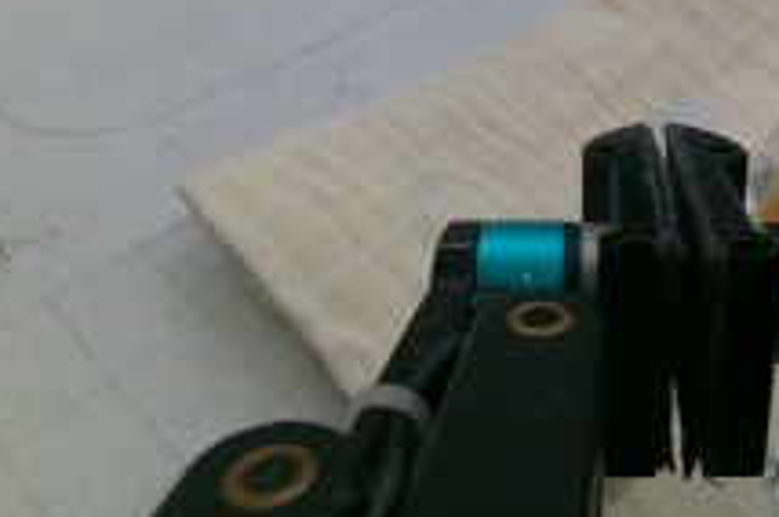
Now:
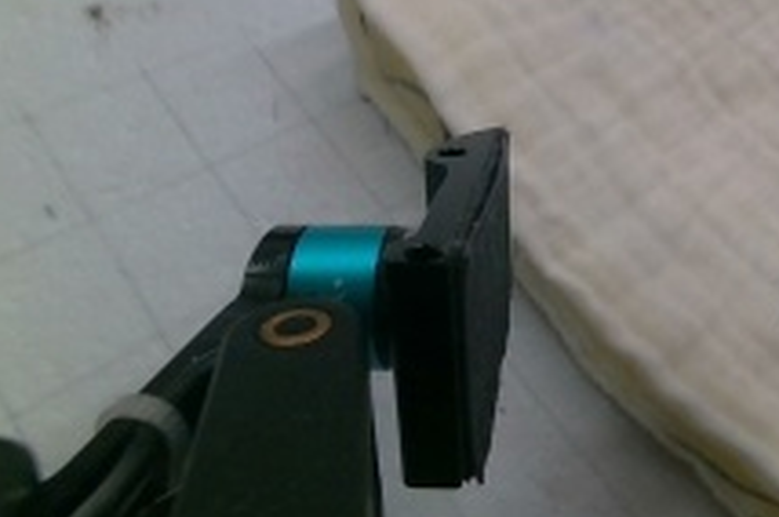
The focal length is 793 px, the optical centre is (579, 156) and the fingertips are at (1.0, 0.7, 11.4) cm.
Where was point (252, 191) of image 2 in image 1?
[154, 398]
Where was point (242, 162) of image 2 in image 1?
[143, 371]
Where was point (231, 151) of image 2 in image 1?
[132, 362]
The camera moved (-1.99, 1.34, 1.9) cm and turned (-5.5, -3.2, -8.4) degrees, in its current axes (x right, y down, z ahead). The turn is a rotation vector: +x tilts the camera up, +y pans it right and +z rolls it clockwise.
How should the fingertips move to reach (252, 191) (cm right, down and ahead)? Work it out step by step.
Same point in image 1: (154, 398)
Lens distortion: small
Without the rotation = (154, 398) rotated by (5.5, 3.2, 8.4) degrees = (194, 254)
Parallax in y = 254 − 191 = 63 px
Pixels from centre = 254 − 156 = 98 px
Depth = (focal length × move down − pixels from centre × move ahead) / parallax = (793 × 1.34 − 98 × 1.9) / 63 = (1062.62 − 186.2) / 63 = 876.42 / 63 = 13.9 cm
Right of the camera = (x − centre x) × depth / focal length = (252 − 579) × 13.9 / 793 = -5.7 cm
Down from the camera = (y − centre y) × depth / focal length = (191 − 156) × 13.9 / 793 = 0.6 cm
Offset = (right, down, depth) − fingertips = (-5.7, 0.6, 13.9) − (1.0, 0.7, 11.4) = (-6.7, -0.1, 2.5) cm
Between the fingers? no
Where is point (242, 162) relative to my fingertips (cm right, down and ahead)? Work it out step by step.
Same point in image 1: (143, 371)
Lens distortion: small
Without the rotation = (143, 371) rotated by (5.5, 3.2, 8.4) degrees = (186, 227)
Parallax in y = 227 − 162 = 65 px
Pixels from centre = 227 − 156 = 71 px
Depth = (focal length × move down − pixels from centre × move ahead) / parallax = (793 × 1.34 − 71 × 1.9) / 65 = (1062.62 − 134.9) / 65 = 927.72 / 65 = 14.3 cm
Right of the camera = (x − centre x) × depth / focal length = (242 − 579) × 14.3 / 793 = -6.1 cm
Down from the camera = (y − centre y) × depth / focal length = (162 − 156) × 14.3 / 793 = 0.1 cm
Offset = (right, down, depth) − fingertips = (-6.1, 0.1, 14.3) − (1.0, 0.7, 11.4) = (-7.1, -0.6, 2.9) cm
Between the fingers? no
